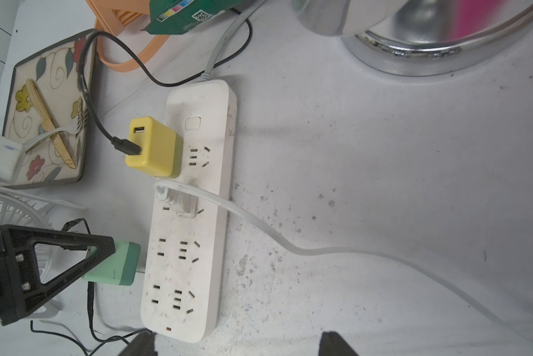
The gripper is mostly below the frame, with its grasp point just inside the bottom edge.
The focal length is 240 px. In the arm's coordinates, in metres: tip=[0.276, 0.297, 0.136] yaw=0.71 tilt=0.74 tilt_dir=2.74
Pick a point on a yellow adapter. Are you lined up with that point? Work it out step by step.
Yellow adapter: at (160, 142)
Going straight down, the gripper lands at: (293, 298)
Offset right in the picture ≈ -0.098 m
Offset up in the picture ≈ 0.122 m
Picture right, in the arm's axes = (cos(yaw), sin(yaw)) = (cos(0.71), sin(0.71)) = (0.758, 0.652)
Picture up, in the arm's axes = (-sin(yaw), cos(yaw)) = (-0.652, 0.758)
Move = offset right × picture right + offset up × picture up = -0.098 × (0.758, 0.652) + 0.122 × (-0.652, 0.758) = (-0.154, 0.029) m
New position = tip + move = (0.276, 0.297) + (-0.154, 0.029) = (0.122, 0.326) m
Length of the move = √((-0.154)² + 0.029²) = 0.157 m
Lined up (within 0.02 m)? 0.157 ≥ 0.02, so no
